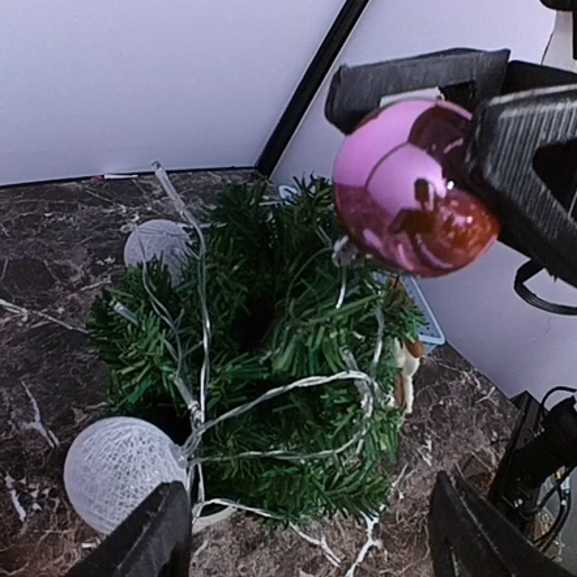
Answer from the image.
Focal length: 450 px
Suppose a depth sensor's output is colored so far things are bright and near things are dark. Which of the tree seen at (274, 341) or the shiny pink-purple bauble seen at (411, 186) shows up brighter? the tree
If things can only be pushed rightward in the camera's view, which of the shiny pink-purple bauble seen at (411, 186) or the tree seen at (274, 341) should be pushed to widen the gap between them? the shiny pink-purple bauble
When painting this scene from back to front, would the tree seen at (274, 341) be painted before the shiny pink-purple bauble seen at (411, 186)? yes
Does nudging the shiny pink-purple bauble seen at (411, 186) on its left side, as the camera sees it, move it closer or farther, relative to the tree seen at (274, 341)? farther
